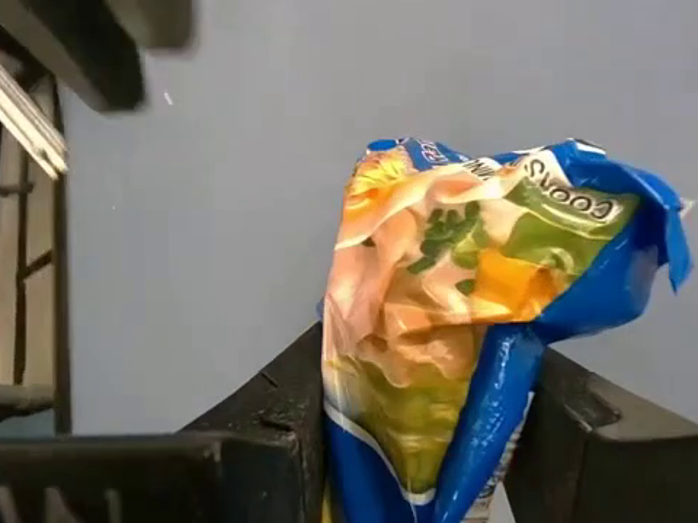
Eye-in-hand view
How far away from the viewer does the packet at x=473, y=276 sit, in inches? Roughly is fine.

3 in

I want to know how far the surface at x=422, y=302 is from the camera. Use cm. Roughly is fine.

7 cm

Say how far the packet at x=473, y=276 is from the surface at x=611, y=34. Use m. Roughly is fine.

0.16 m

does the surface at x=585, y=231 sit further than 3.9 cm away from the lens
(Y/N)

Y

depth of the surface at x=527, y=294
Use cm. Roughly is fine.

7 cm

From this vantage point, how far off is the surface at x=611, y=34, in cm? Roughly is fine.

18 cm

